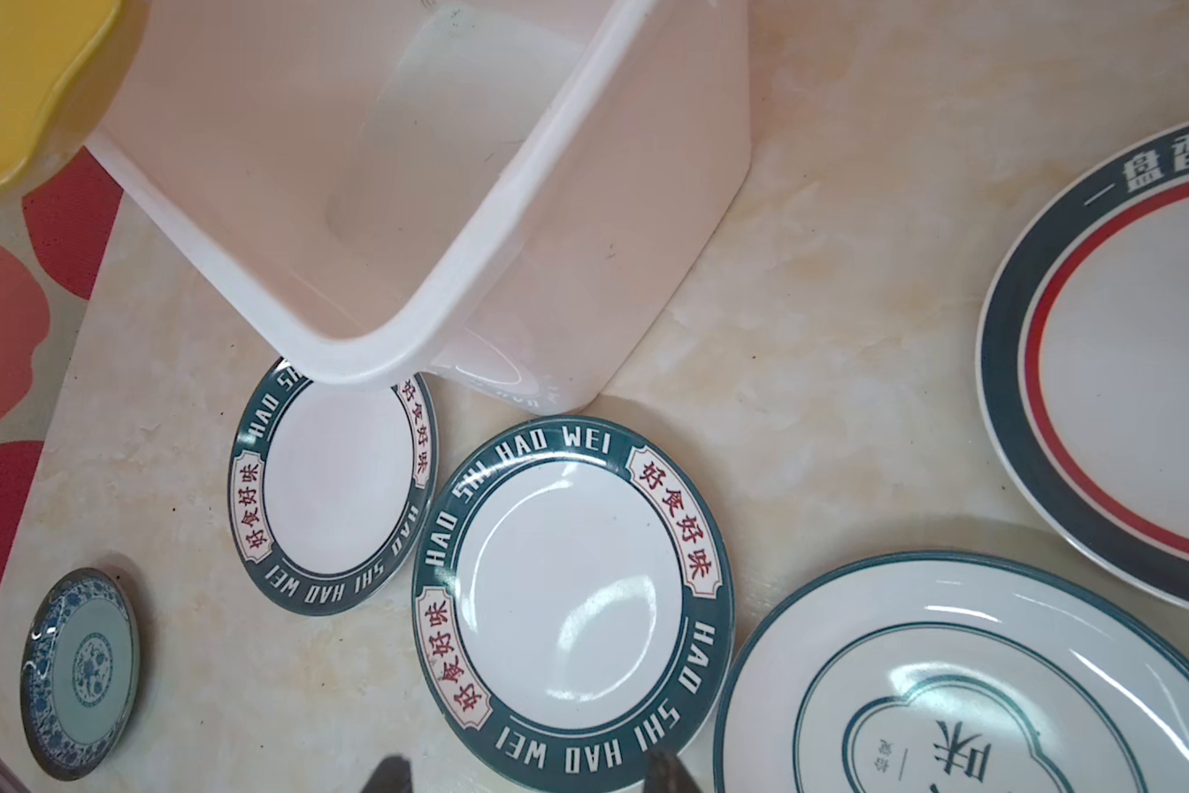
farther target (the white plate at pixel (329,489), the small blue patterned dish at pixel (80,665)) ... the small blue patterned dish
